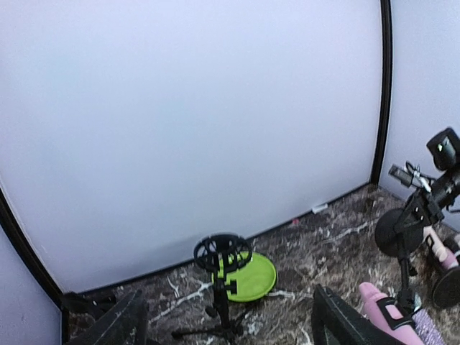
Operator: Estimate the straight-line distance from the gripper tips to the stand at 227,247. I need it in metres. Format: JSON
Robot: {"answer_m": 0.314}
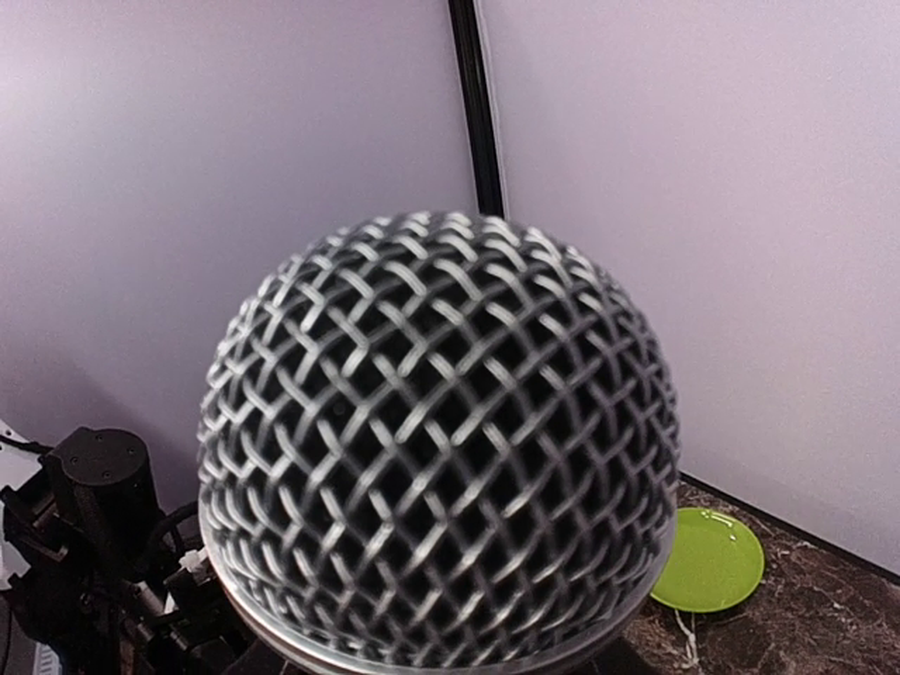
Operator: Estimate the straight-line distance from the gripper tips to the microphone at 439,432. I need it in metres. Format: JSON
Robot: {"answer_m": 0.057}
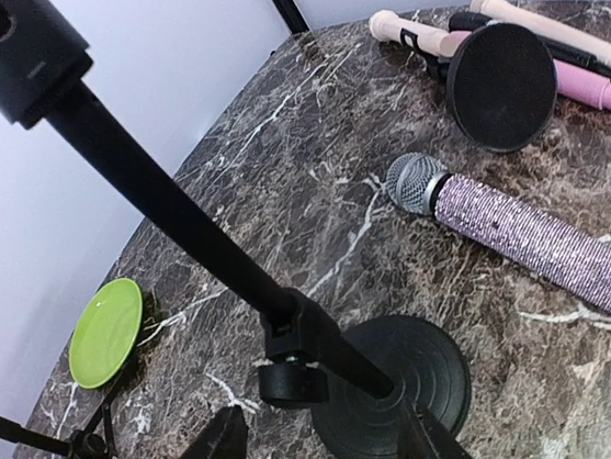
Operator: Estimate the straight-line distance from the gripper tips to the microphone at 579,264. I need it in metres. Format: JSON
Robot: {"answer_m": 0.190}
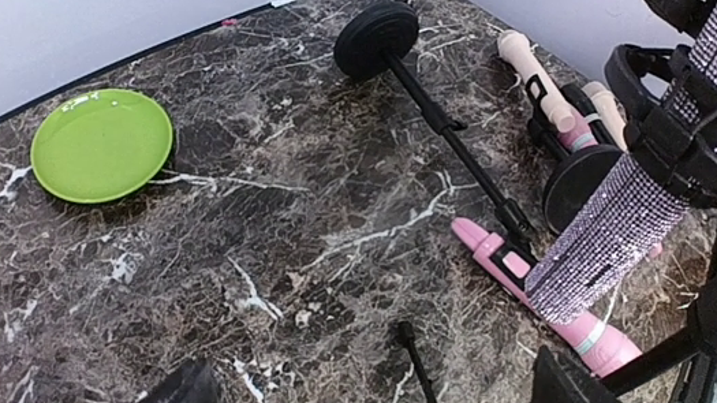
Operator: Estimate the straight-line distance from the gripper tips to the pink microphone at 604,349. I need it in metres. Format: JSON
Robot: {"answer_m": 0.354}
